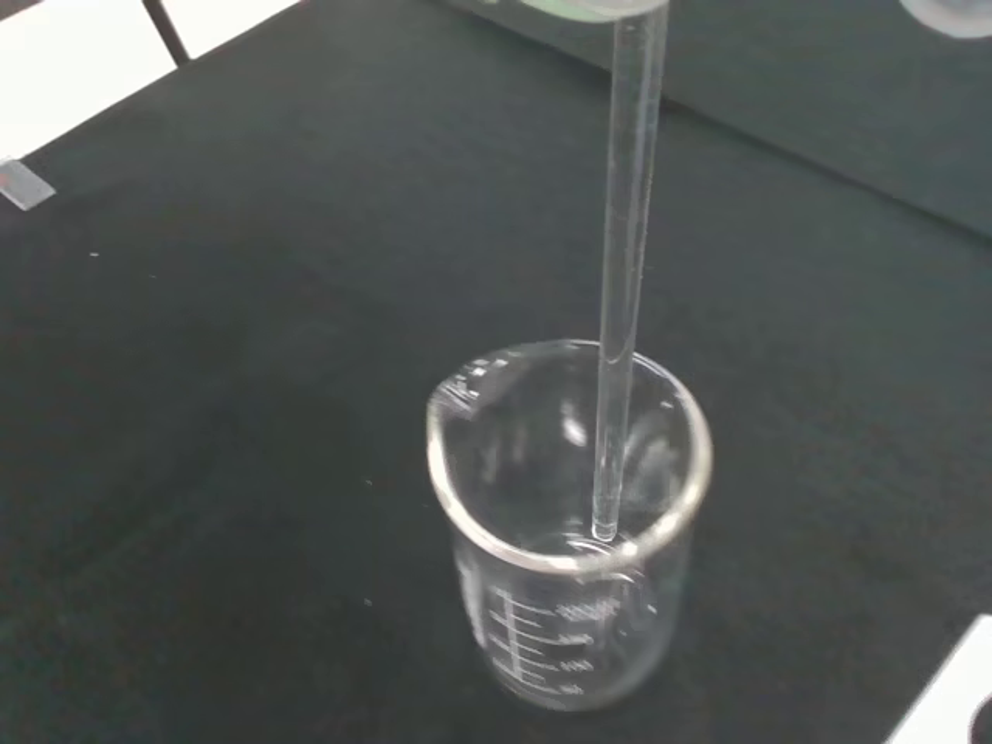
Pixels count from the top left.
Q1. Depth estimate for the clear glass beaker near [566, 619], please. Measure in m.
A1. 0.234 m

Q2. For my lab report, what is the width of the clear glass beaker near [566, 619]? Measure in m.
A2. 0.065 m

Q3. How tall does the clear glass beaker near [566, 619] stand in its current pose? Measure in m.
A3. 0.097 m

